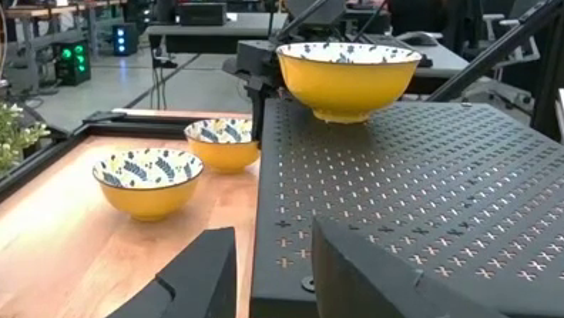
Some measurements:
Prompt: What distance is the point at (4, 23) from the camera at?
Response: Roughly 301.3 cm

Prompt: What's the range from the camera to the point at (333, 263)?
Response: Roughly 8.7 cm

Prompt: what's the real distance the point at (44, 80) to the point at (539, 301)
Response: Roughly 417.6 cm

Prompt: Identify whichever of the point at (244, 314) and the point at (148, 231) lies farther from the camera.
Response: The point at (148, 231)

